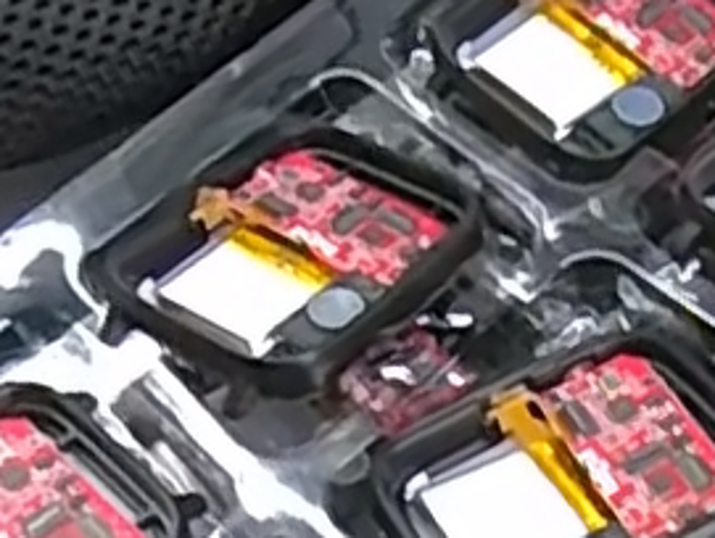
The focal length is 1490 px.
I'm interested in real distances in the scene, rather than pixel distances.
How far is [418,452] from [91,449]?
43 millimetres

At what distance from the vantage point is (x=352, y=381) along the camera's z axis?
197 millimetres

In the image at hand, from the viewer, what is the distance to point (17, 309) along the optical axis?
8.06 inches

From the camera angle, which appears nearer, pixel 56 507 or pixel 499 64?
pixel 56 507

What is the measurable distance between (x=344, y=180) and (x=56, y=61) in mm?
88

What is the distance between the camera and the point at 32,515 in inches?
7.35

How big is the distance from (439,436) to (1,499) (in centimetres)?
5.5

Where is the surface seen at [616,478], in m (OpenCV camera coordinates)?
(0.031, 0.025, 0.174)

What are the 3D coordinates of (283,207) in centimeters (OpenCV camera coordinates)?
(-1.0, -0.8, 20.7)

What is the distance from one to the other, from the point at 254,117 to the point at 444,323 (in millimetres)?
42

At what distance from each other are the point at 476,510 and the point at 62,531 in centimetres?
5.1

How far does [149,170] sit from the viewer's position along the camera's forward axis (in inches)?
8.42

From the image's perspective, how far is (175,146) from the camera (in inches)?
8.46

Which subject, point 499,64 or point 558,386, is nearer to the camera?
point 558,386

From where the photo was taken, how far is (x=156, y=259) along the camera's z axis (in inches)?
8.07

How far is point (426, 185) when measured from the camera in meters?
0.21

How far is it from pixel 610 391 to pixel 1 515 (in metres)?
0.08

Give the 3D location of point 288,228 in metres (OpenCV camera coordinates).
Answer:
(-0.009, -0.005, 0.205)

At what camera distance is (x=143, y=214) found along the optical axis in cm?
20.8

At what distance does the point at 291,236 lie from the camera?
0.670ft
